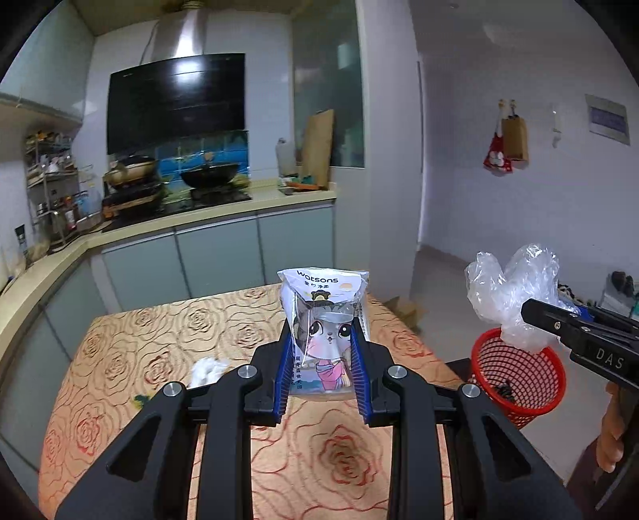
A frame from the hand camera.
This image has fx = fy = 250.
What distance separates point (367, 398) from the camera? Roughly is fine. 7 centimetres
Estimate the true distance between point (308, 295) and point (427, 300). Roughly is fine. 172 centimetres
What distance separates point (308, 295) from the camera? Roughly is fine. 12 centimetres
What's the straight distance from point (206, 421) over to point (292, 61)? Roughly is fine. 182 centimetres
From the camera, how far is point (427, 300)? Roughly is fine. 163 centimetres
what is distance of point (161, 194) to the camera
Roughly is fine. 115 centimetres
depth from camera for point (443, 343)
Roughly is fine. 122 centimetres
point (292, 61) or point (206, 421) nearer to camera point (206, 421)
